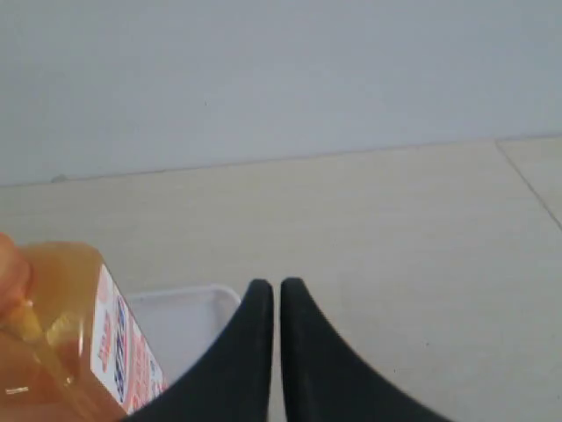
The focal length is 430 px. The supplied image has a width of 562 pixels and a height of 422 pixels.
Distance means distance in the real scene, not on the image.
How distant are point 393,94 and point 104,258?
0.389 m

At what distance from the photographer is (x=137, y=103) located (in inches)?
20.13

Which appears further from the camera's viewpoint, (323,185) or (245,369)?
(323,185)

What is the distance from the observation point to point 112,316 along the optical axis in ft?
0.789

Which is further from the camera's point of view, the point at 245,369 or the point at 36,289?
the point at 36,289

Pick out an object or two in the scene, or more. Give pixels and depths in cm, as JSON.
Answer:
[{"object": "bottle", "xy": [61, 344], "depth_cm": 19.4}, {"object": "tray", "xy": [189, 321], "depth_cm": 42.1}]

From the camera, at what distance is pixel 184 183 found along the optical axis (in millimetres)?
570

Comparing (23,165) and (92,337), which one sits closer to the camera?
(92,337)

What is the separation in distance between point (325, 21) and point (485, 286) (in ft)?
1.030

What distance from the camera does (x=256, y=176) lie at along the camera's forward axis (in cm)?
57.2

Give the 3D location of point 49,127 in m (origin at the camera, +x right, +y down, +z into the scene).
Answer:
(-0.277, -0.080, 0.525)

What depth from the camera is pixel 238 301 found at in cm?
42.5

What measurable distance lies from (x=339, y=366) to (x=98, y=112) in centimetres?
51.0

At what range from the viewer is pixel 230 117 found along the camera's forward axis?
53.4cm

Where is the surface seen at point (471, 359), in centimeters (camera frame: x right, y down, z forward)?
(16.6, 14.3, 37.8)

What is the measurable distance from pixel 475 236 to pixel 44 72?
50.2 centimetres

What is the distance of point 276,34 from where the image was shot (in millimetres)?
465

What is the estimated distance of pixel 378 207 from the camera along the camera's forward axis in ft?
1.697
